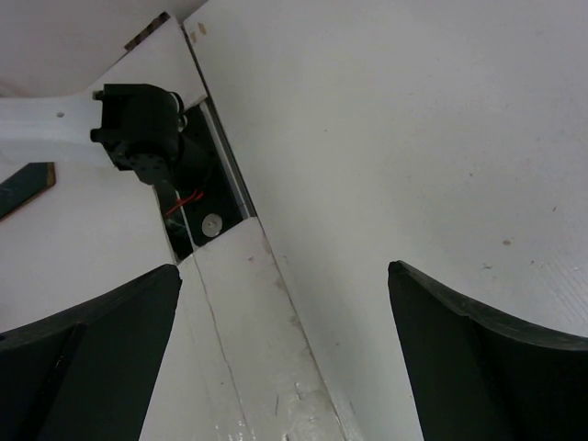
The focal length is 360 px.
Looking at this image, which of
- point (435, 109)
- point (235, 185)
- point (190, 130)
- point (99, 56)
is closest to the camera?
point (435, 109)

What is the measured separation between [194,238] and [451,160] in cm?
30.9

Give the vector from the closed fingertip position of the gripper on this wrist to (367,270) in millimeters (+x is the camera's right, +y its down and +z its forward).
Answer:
(75, 27, 208)

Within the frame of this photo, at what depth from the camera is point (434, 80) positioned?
37.5 cm

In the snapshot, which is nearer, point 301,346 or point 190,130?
point 301,346

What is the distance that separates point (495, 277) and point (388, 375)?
127 mm

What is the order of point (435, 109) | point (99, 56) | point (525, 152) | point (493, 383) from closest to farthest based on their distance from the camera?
point (493, 383) < point (525, 152) < point (435, 109) < point (99, 56)

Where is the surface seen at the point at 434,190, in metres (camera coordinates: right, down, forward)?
(0.133, -0.031, 0.348)

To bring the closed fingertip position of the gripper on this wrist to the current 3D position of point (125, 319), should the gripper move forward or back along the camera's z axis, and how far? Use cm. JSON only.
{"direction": "back", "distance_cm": 4.5}

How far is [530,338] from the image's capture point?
70mm

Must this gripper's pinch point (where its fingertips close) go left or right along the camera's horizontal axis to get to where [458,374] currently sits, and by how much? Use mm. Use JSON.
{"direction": "right", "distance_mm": 44}

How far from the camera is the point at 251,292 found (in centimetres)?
40.5

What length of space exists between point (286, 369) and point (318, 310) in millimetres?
69

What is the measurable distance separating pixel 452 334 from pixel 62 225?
0.65 meters

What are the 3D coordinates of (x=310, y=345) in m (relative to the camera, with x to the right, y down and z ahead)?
(0.015, 0.123, 0.363)

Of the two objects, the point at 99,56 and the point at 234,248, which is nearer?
the point at 234,248

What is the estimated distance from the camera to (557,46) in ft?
1.09

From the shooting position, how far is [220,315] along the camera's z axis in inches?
16.37

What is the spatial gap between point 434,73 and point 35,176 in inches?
25.86

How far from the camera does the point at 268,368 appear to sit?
0.38 m

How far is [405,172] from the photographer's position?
1.197ft

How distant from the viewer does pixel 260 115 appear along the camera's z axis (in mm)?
463

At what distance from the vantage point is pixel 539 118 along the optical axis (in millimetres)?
323

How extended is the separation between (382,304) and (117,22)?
1.897 ft

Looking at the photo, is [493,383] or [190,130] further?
[190,130]

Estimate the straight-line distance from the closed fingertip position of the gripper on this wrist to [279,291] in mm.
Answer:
248

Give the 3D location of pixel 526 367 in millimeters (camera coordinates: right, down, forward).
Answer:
(39, 24, 60)
